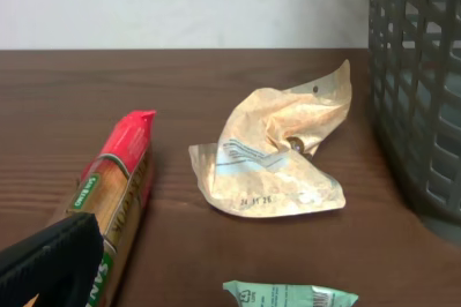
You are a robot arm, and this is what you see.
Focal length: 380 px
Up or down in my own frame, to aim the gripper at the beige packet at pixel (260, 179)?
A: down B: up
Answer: A: down
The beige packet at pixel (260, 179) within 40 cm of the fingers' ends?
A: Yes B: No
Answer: A: Yes
